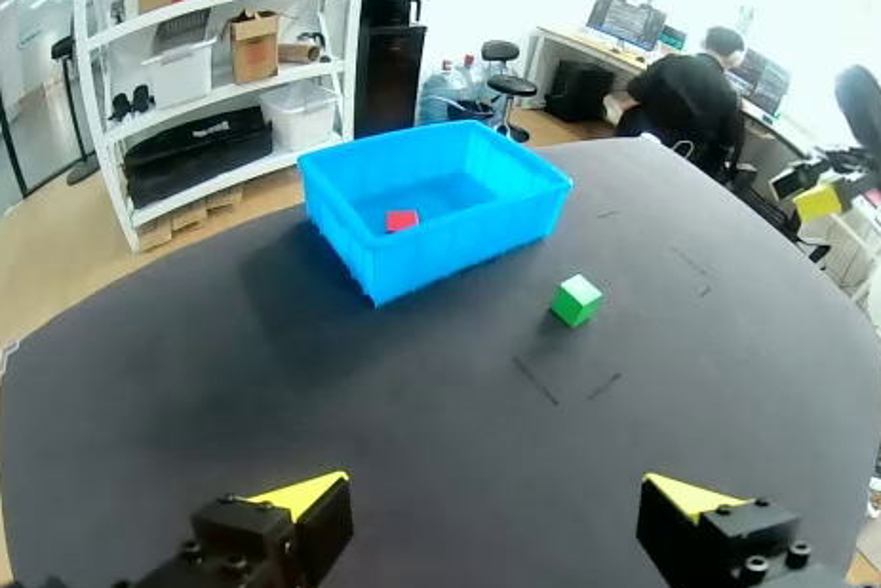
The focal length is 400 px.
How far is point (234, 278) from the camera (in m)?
0.31
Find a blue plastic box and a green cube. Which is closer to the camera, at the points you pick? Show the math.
Blue plastic box: at (469, 191), depth: about 45.4 cm
Green cube: at (575, 301), depth: about 33.5 cm
Compare the depths: 33.5 < 45.4
Closer to the camera: green cube
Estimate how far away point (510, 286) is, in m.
0.37
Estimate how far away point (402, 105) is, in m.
1.82
